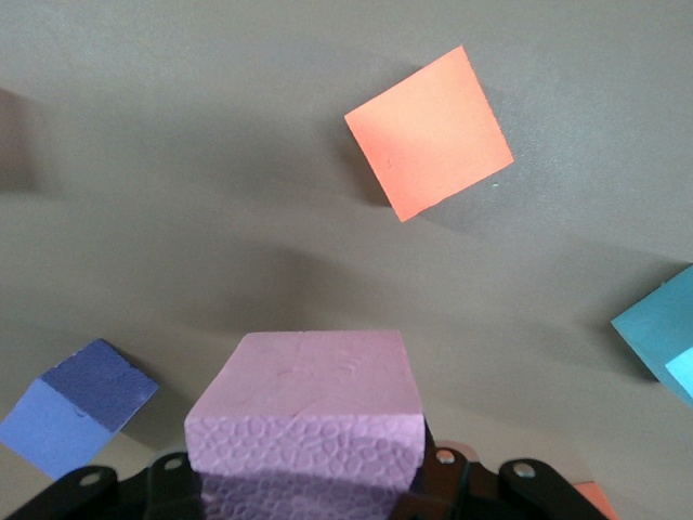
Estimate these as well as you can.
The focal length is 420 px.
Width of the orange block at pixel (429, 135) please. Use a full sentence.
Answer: The orange block at pixel (429, 135) measures 2.4 in across.
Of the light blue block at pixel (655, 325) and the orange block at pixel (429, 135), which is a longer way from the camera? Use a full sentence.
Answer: Comparing how far the light blue block at pixel (655, 325) and the orange block at pixel (429, 135) are from the camera, the farther is the light blue block.
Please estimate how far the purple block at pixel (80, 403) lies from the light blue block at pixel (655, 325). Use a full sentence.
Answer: The direct distance between the purple block at pixel (80, 403) and the light blue block at pixel (655, 325) works out to 13.9 in.
